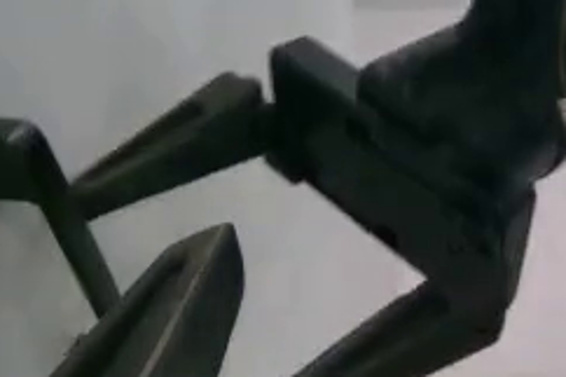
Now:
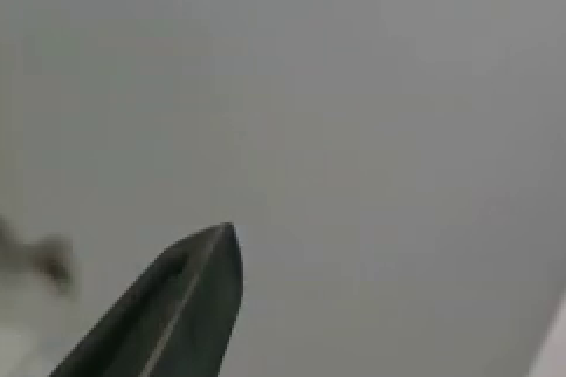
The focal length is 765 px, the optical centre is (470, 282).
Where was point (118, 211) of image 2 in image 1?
hidden
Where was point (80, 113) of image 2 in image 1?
hidden
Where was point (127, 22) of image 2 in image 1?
hidden
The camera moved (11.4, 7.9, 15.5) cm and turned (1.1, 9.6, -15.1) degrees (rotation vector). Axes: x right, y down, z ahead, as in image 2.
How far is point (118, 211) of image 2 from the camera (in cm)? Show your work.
Match in image 1: hidden, so can't triangulate
Estimated depth ≈ 52.3 cm
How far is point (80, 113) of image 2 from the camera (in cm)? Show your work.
Match in image 1: hidden, so can't triangulate
Estimated depth ≈ 47.7 cm
